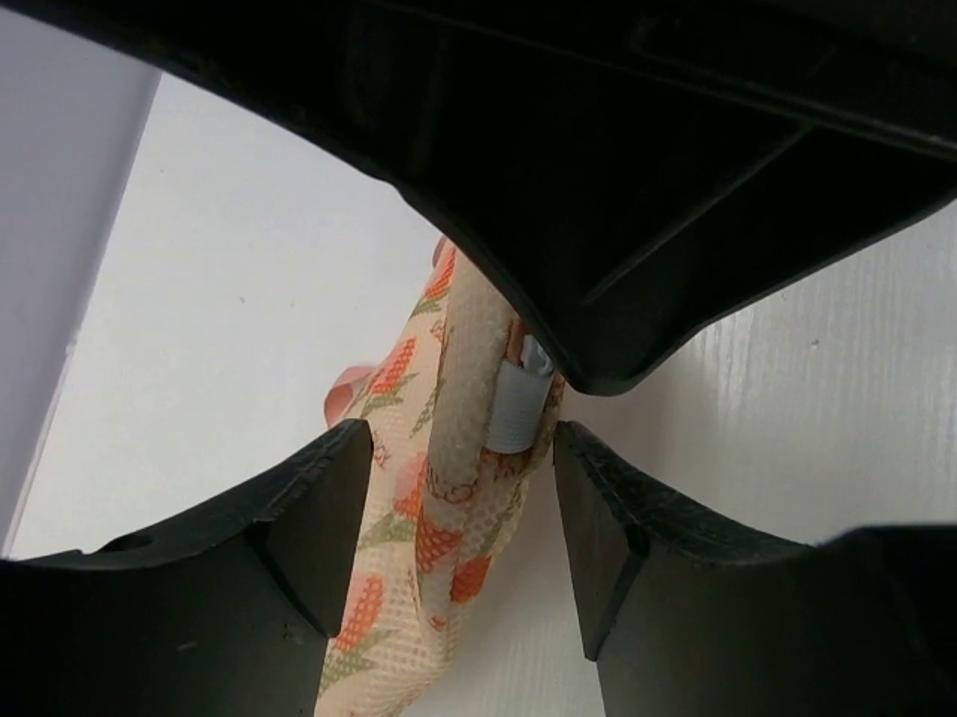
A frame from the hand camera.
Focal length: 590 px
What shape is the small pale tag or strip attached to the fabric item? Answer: It looks roughly rectangular.
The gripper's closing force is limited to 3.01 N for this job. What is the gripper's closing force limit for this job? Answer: The closing force limit is 3.01 N.
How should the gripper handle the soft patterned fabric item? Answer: Close the jaws gently on a fold of the fabric and lift it slowly so it doesn't slip or snag.
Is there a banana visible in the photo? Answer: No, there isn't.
How far does the spot @ 435,568 sit to either side of the jaws? Answer: left: 7mm
